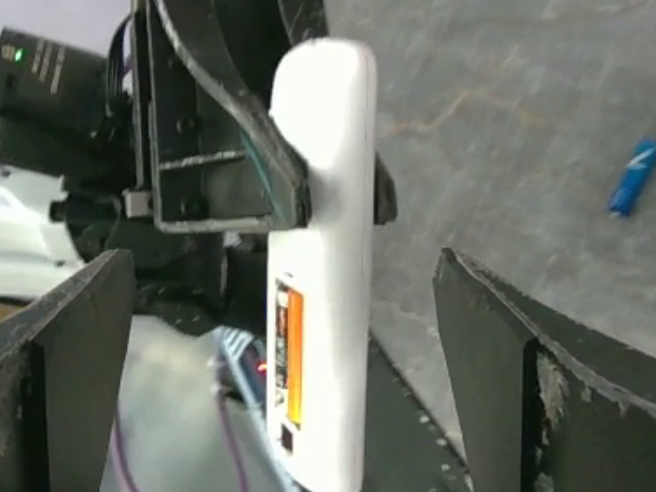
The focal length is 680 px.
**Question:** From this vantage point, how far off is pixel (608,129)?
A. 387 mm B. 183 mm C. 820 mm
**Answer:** A

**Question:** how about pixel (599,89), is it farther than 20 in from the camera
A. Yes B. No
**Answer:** B

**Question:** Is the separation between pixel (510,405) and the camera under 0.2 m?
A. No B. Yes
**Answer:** B

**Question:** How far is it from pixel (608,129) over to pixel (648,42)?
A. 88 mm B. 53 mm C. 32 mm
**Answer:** B

